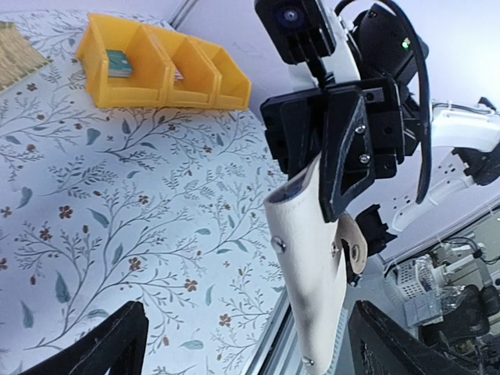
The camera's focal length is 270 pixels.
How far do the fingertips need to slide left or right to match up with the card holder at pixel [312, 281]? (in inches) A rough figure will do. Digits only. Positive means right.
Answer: 1
